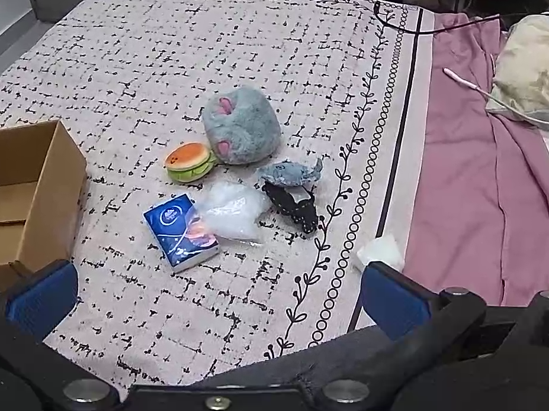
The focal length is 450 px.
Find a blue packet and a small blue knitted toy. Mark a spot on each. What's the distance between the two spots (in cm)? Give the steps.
Blue packet: pixel (186, 243), depth: about 42.8 cm
Small blue knitted toy: pixel (242, 128), depth: about 46.8 cm
Gap across the image: about 12.8 cm
Depth gap = 46.8 - 42.8 = 4.0 cm
Total distance = sqrt(gap across the image^2 + depth gap^2) = sqrt(12.8^2 + 4.0^2) = 13.4 cm
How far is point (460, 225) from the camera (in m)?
0.41
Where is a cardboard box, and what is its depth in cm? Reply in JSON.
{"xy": [2, 214], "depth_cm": 51.9}
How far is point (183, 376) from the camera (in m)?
0.36
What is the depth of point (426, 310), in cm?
8.8
